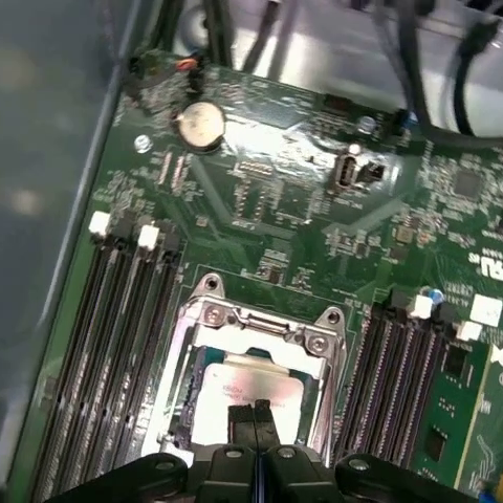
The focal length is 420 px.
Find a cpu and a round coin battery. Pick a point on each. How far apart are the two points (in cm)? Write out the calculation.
Cpu: at (238, 390), depth ≈ 17.4 cm
Round coin battery: at (201, 125), depth ≈ 18.1 cm
Gap in the image plane ≈ 11.4 cm
Depth gap = 18.1 - 17.4 = 0.7 cm
Straight-line distance = sqrt(gap in the image plane^2 + depth gap^2) = sqrt(11.4^2 + 0.7^2) = 11.4 cm
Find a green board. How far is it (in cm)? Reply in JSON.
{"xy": [271, 211], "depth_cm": 18.6}
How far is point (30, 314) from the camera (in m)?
0.165
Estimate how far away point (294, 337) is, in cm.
18.0
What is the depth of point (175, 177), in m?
0.186
